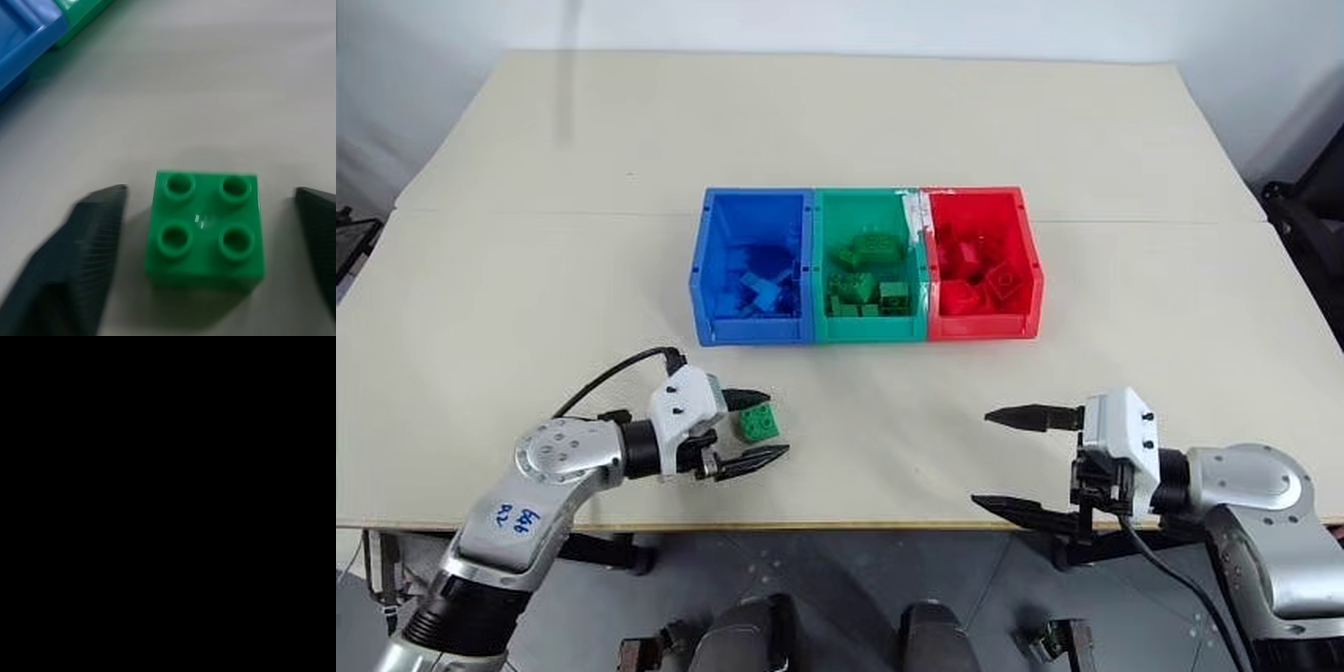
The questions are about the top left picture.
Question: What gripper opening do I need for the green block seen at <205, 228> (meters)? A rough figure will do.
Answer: 0.03

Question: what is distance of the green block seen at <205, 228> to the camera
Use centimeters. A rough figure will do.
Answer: 8

